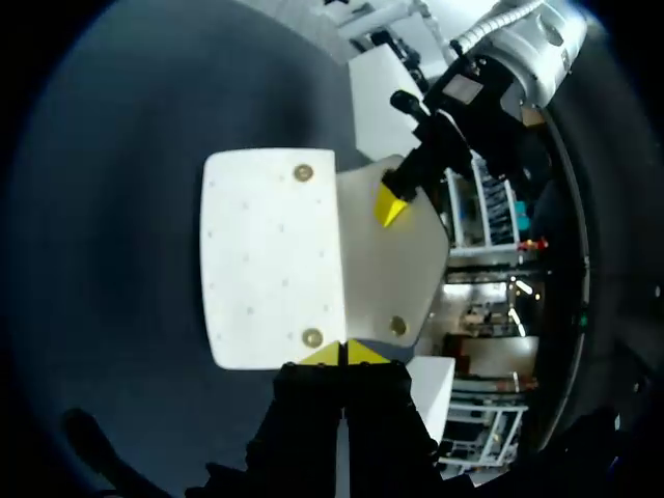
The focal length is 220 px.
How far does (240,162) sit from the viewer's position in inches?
7.22

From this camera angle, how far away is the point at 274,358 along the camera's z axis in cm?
18.6

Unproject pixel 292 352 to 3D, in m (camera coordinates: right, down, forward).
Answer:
(-0.048, 0.088, 0.190)

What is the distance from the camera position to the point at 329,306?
0.20 meters

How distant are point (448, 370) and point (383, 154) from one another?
25.07 inches

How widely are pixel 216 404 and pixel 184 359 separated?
6.8cm

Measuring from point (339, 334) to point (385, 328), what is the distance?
0.05 meters

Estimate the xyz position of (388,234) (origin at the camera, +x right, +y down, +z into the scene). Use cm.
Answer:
(4.4, -2.3, 21.0)

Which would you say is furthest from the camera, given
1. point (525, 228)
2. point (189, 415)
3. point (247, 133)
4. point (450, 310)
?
point (450, 310)

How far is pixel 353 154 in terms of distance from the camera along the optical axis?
0.46 metres

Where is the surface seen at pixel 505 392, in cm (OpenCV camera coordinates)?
(211.2, 174.3, 187.2)

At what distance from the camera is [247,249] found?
18.4cm

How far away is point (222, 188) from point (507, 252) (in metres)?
2.59

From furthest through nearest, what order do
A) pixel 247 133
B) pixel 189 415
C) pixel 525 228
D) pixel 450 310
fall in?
pixel 450 310, pixel 525 228, pixel 247 133, pixel 189 415

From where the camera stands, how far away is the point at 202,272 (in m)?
0.17

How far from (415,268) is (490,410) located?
323.1 cm

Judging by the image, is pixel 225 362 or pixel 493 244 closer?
pixel 225 362

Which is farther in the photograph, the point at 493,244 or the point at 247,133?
the point at 493,244

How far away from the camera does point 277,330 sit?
188 mm

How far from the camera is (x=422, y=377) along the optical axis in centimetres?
53.2

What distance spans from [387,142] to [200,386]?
55.3cm

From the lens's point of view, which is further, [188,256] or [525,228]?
[525,228]

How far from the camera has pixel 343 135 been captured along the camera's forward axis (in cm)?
43.0
